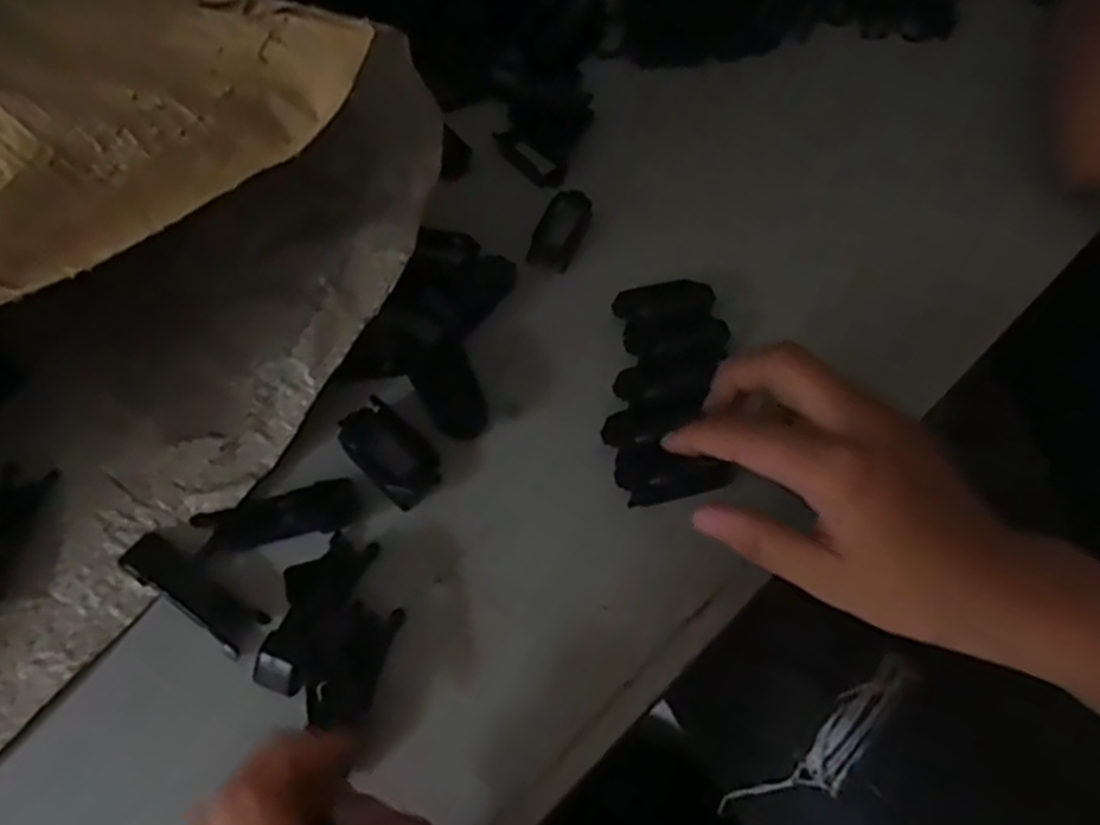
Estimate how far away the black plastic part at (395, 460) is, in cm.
37.8
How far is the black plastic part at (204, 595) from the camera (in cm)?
34.5
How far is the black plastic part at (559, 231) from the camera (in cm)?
44.8
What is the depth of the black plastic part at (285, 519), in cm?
36.0
